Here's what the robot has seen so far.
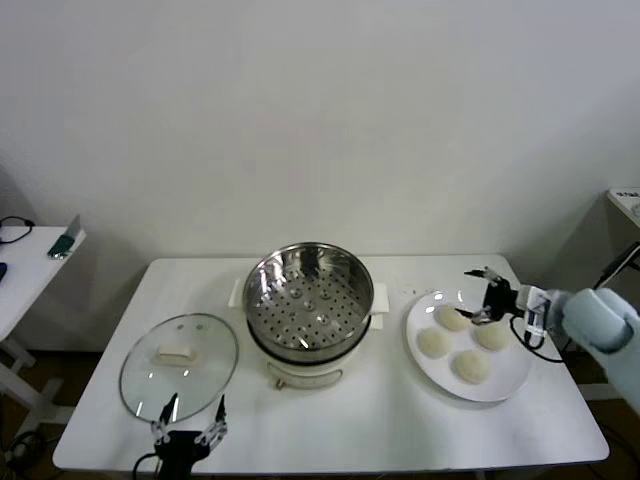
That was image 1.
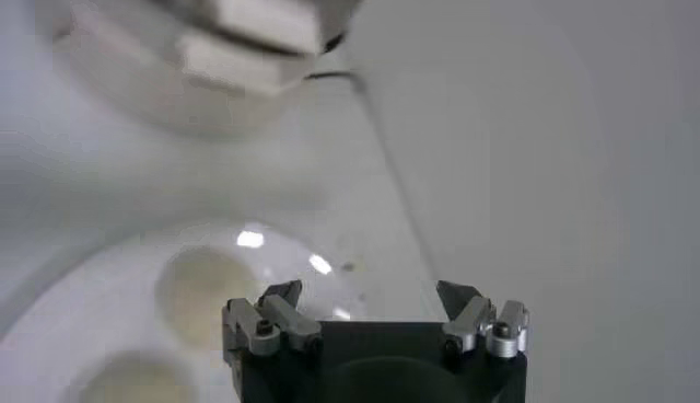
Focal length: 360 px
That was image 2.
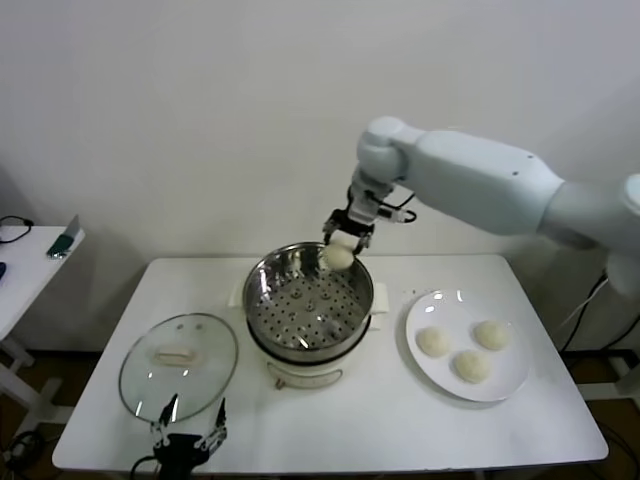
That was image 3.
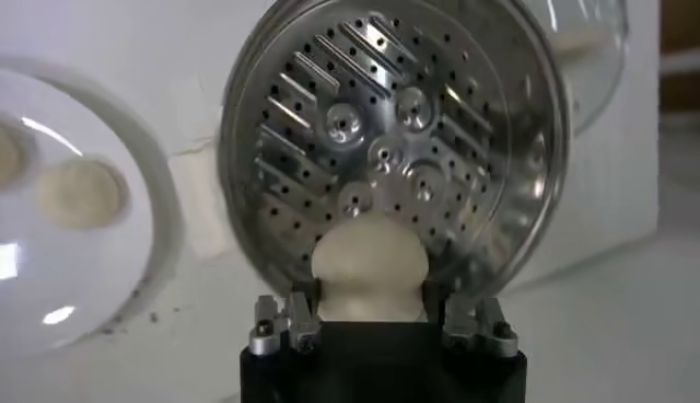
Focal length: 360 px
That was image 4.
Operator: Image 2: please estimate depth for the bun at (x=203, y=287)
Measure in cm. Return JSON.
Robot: {"value_cm": 31.3}
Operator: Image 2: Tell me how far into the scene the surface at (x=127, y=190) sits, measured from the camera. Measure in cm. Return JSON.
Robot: {"value_cm": 31.9}
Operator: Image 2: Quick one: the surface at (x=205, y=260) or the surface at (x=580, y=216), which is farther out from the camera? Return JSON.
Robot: {"value": "surface at (x=580, y=216)"}
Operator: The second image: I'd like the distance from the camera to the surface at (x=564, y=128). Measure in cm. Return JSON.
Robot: {"value_cm": 40.5}
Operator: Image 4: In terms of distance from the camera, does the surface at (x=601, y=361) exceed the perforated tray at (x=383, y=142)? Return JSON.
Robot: {"value": true}
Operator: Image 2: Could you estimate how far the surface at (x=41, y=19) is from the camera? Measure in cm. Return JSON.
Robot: {"value_cm": 34.0}
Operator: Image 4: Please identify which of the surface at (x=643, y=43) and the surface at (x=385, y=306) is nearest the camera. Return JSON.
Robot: {"value": "surface at (x=385, y=306)"}
